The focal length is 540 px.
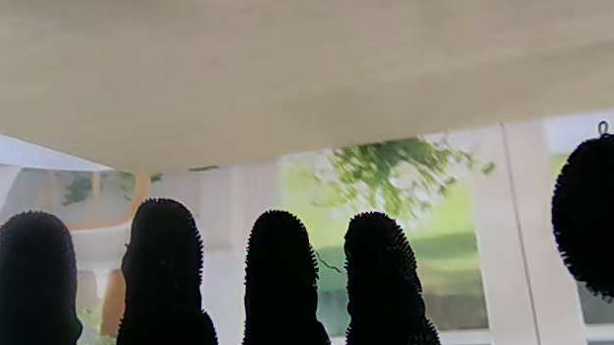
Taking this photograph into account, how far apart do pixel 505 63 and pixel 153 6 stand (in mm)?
261

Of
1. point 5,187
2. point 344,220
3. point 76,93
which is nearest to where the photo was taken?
point 76,93

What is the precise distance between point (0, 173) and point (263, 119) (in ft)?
1.360

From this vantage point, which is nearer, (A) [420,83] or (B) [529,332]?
(A) [420,83]

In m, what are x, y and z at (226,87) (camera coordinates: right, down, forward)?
(-0.062, -0.066, 0.419)

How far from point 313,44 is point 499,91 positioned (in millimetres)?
200

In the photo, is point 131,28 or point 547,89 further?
point 547,89

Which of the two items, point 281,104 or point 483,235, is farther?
point 483,235

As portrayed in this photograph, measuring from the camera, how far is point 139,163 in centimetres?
62.9

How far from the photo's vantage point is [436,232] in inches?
23.13

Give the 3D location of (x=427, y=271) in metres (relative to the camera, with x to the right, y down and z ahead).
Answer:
(0.130, 0.107, 0.581)

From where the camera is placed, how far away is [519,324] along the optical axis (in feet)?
1.804

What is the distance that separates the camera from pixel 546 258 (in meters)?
0.556

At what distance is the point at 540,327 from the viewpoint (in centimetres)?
54.4

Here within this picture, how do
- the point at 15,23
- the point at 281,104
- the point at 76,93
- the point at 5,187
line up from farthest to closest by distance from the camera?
the point at 5,187 → the point at 281,104 → the point at 76,93 → the point at 15,23

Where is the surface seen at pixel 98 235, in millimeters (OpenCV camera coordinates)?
(-268, 81, 695)

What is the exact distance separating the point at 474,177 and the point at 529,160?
6.1 centimetres

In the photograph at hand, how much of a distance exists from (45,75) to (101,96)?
0.050 metres

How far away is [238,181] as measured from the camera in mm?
647

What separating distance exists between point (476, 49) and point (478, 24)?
4.3cm

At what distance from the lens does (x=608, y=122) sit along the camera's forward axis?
1.864 feet

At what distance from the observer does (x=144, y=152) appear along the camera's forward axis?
583 millimetres

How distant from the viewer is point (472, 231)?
0.580m
